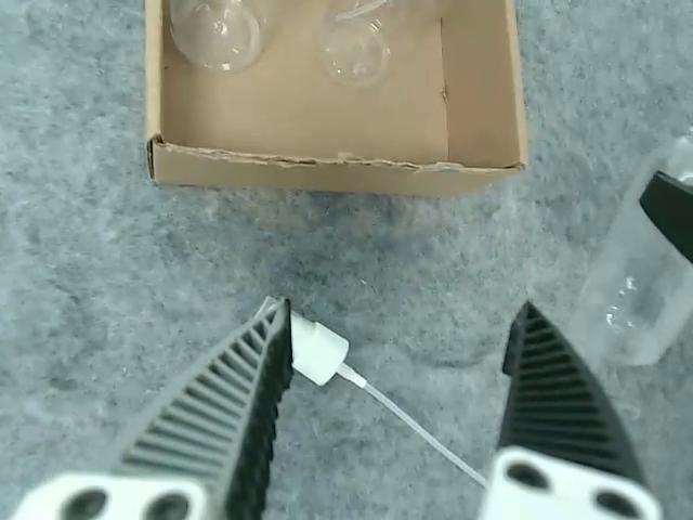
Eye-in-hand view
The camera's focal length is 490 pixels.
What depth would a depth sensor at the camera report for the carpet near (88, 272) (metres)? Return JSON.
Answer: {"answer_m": 0.204}
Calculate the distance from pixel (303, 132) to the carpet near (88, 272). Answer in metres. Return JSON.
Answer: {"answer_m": 0.120}
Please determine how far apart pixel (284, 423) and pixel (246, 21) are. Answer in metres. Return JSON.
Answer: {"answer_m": 0.195}
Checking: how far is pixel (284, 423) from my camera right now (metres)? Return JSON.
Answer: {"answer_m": 0.220}
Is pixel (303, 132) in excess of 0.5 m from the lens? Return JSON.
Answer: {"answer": false}
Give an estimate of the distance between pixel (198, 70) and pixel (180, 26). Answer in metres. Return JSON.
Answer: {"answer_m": 0.022}
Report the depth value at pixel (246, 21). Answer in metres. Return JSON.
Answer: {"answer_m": 0.245}
